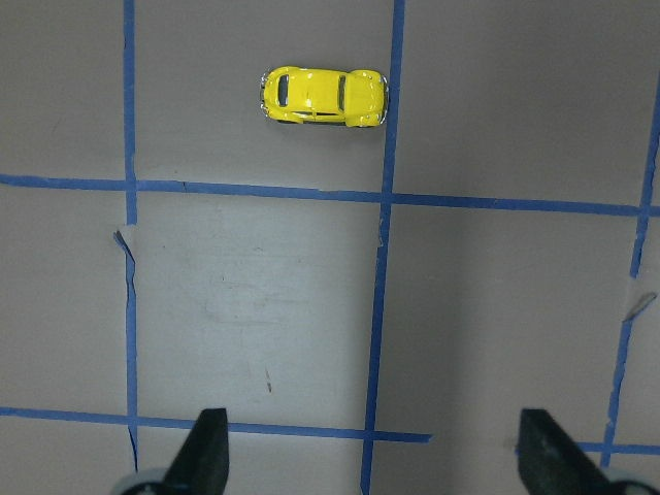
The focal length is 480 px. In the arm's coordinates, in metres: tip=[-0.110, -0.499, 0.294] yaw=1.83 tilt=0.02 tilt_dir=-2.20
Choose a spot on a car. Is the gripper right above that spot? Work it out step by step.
Car: at (299, 95)
Going straight down, the gripper lands at: (351, 277)
Offset right in the picture ~ -0.043 m
Offset up in the picture ~ 0.163 m
Picture right, in the arm's axes = (cos(yaw), sin(yaw)) = (cos(1.83), sin(1.83)) = (-0.256, 0.967)
Picture up, in the arm's axes = (-sin(yaw), cos(yaw)) = (-0.967, -0.256)
Move = offset right * picture right + offset up * picture up = -0.043 * (-0.256, 0.967) + 0.163 * (-0.967, -0.256) = (-0.147, -0.083) m
New position = tip + move = (-0.110, -0.499) + (-0.147, -0.083) = (-0.257, -0.582) m
Distance to move = sqrt((-0.147)**2 + (-0.083)**2) = 0.169 m
Lined up (within 0.02 m)? 0.169 >= 0.02, so no
